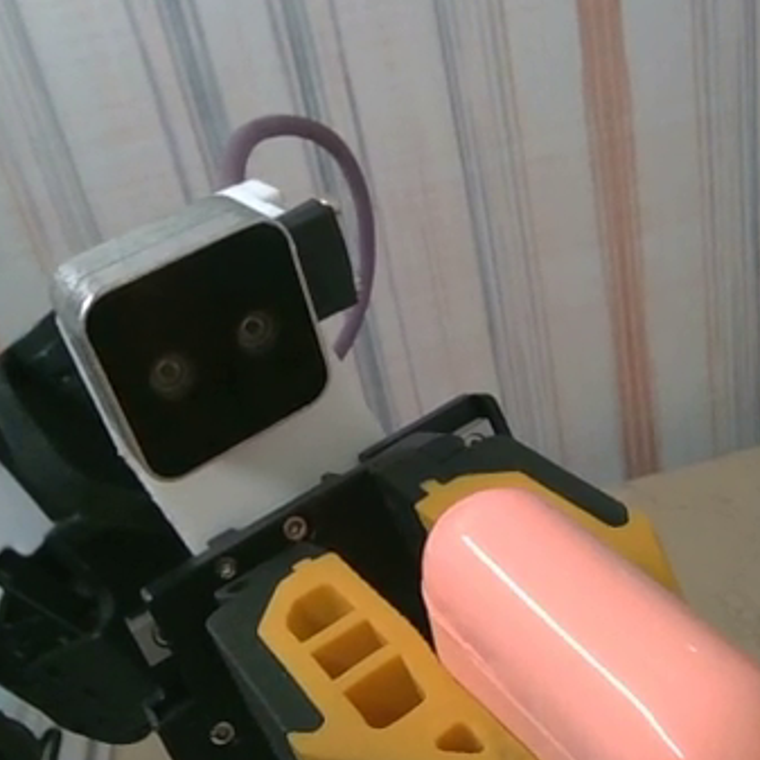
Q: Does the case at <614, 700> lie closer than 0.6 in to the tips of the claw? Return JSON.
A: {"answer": false}
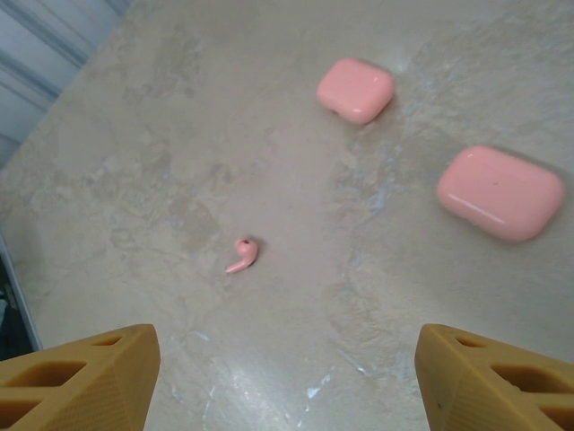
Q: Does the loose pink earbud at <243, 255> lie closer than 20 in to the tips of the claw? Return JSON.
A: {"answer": true}
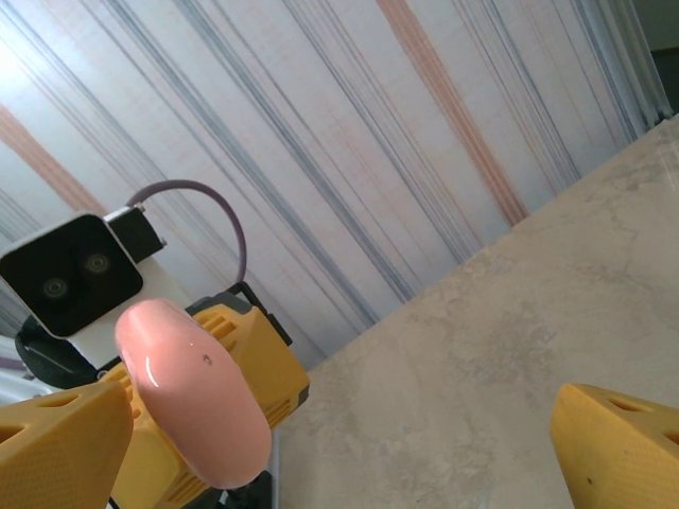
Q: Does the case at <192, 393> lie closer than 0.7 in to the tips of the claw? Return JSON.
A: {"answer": false}
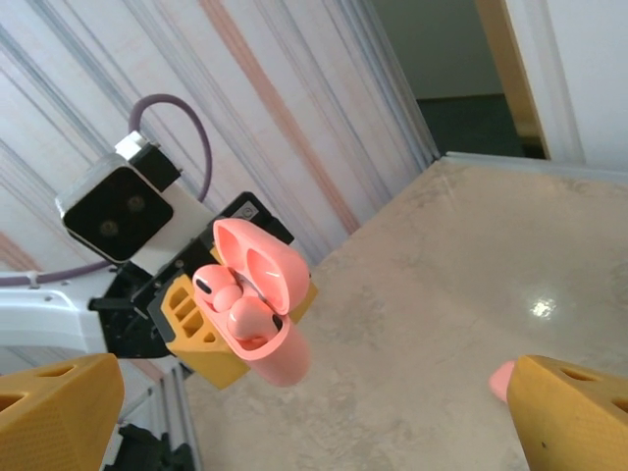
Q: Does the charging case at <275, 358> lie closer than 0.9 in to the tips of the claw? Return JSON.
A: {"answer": false}
